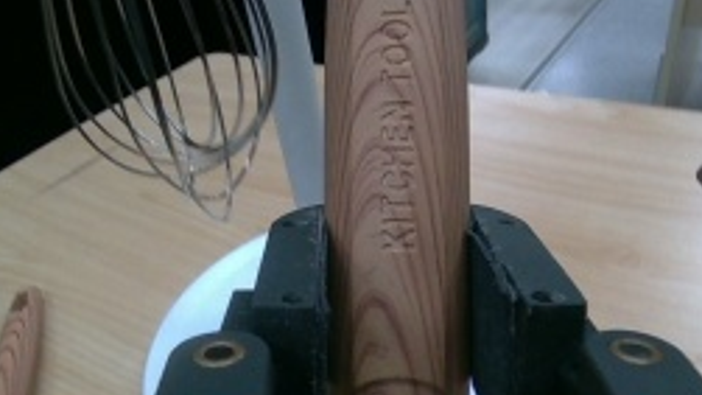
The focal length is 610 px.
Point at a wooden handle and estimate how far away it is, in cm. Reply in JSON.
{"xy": [395, 46], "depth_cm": 9.3}
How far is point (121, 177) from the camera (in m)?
0.495
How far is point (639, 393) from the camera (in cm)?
6.5
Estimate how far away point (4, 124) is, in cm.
112.4
